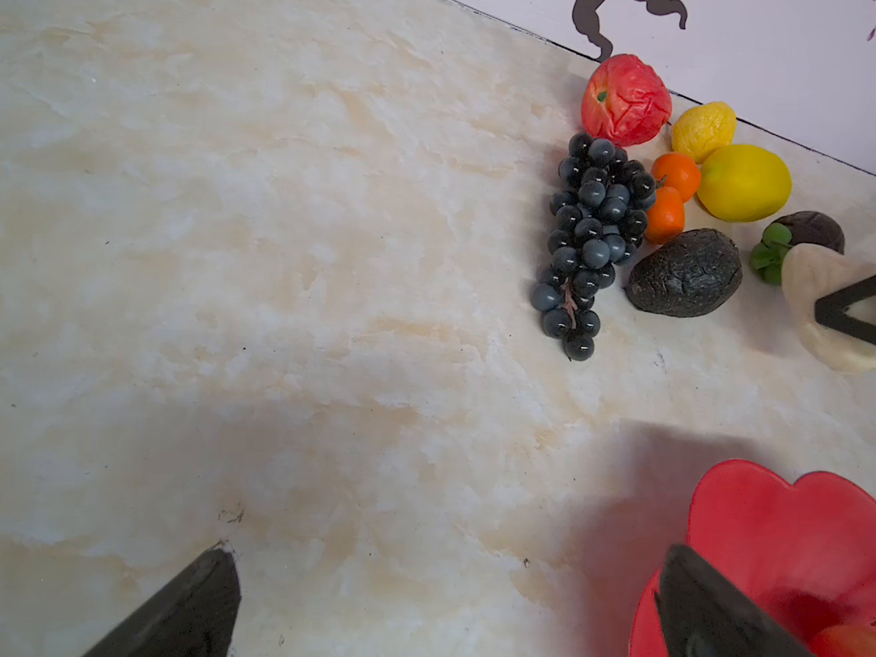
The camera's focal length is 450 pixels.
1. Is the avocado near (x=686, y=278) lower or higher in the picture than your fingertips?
higher
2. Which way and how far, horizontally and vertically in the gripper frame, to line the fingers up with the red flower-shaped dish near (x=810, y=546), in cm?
right: 21.2 centimetres / down: 13.5 centimetres
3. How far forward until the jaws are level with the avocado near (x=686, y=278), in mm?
224 millimetres
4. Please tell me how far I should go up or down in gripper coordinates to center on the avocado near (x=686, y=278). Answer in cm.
down: 2.4 centimetres
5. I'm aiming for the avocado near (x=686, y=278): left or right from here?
right
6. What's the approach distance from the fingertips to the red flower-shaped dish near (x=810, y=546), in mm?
112 millimetres
